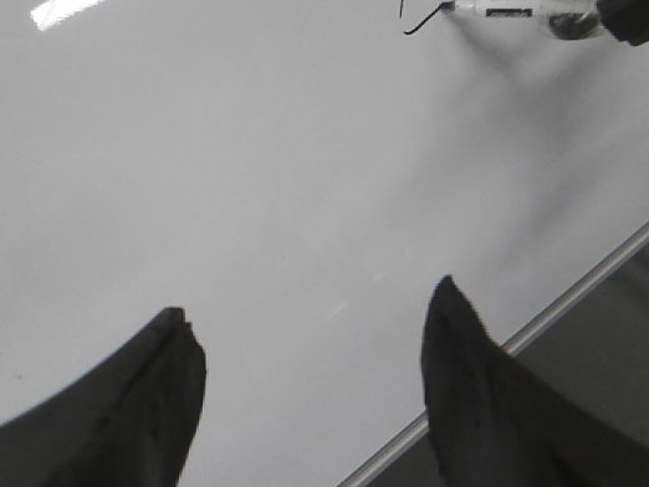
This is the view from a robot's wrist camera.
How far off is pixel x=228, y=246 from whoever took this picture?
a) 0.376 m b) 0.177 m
a
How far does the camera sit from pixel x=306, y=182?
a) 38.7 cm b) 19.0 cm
a
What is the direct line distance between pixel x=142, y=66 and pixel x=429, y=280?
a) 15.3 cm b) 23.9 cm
b
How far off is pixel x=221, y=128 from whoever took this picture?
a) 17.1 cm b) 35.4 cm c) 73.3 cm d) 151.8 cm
b
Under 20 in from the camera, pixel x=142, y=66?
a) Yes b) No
a
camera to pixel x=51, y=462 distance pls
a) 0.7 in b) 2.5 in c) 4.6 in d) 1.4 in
b
